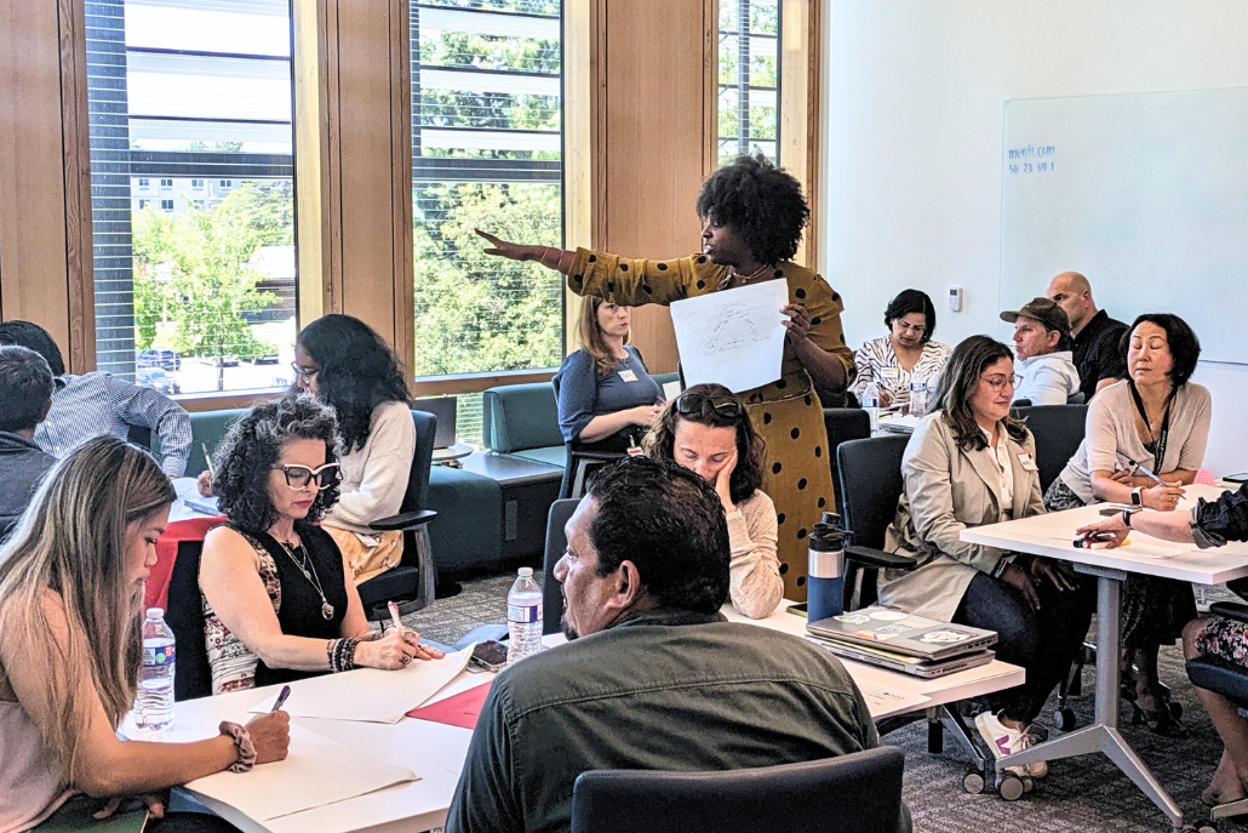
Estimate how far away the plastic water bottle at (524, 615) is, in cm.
323.6
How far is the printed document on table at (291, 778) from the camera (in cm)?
254.7
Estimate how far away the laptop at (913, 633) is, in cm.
335.4
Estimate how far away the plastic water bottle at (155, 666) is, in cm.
293.0
